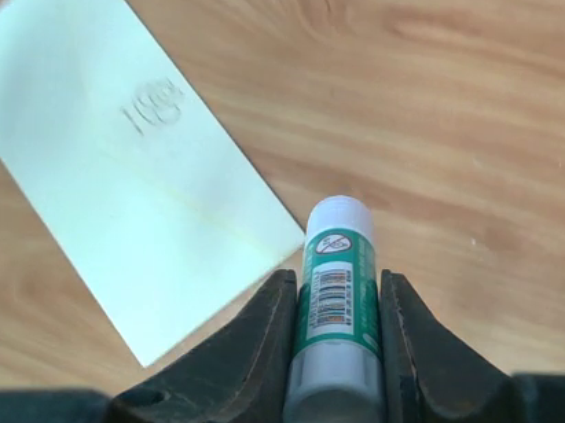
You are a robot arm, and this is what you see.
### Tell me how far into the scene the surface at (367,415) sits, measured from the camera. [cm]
Roughly 10.3 centimetres.

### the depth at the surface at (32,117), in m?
Its depth is about 0.346 metres.

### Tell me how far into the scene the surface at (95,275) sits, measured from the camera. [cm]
The camera is 32.6 centimetres from the surface at (95,275).

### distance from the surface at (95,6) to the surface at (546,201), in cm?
~27.1 centimetres

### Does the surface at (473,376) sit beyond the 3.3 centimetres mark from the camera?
yes

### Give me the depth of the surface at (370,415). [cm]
10.3 centimetres.

